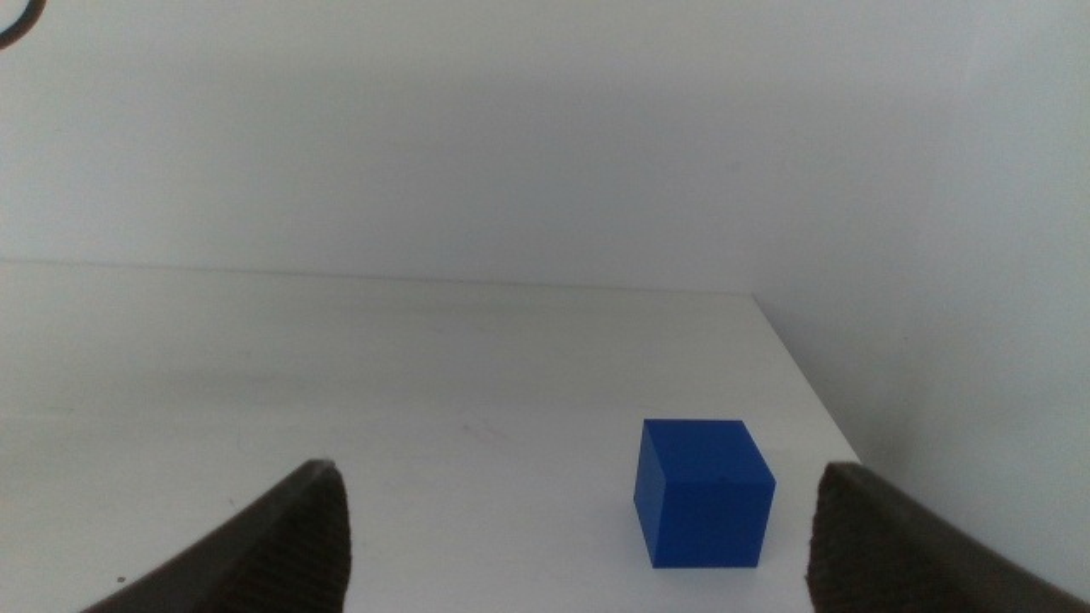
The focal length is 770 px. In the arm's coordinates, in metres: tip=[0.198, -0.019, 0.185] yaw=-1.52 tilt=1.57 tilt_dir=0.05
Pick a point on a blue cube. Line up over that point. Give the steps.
Blue cube: at (702, 491)
Going straight down, the gripper lands: below the picture
Gap right in the picture ≈ 0.068 m
Gap up in the picture ≈ 0.187 m
Picture right, in the arm's axes = (cos(yaw), sin(yaw)) = (cos(-1.52), sin(-1.52)) = (0.051, -0.999)
Picture up, in the arm's axes = (-sin(yaw), cos(yaw)) = (0.999, 0.051)
Move = gap right · picture right + gap up · picture up = 0.068 · (0.051, -0.999) + 0.187 · (0.999, 0.051) = (0.190, -0.058) m
Goal = tip + move = (0.198, -0.019) + (0.190, -0.058) = (0.388, -0.077) m
Length of the move = √(0.190² + (-0.058)²) = 0.199 m
Lined up before the move (within 0.02 m)? 0.199 ≥ 0.02, so no
